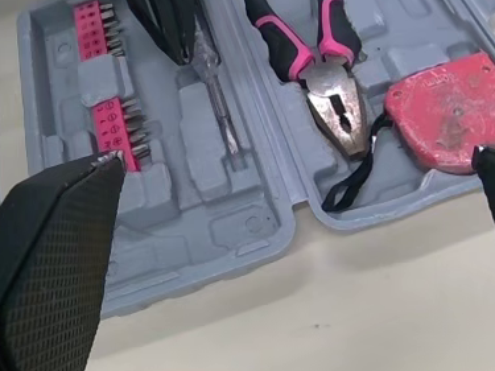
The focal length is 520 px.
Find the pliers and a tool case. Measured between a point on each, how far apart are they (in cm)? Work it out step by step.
Pliers: at (335, 101), depth ≈ 26.0 cm
Tool case: at (201, 221), depth ≈ 24.7 cm
Difference in the image plane ≈ 8.8 cm
Depth difference = 26.0 − 24.7 = 1.3 cm
Total distance = √(difference in the image plane² + depth difference²) = √(8.8² + 1.3²) = 8.9 cm
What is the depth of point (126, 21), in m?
0.318
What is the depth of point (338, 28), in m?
0.280
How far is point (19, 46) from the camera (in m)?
0.309
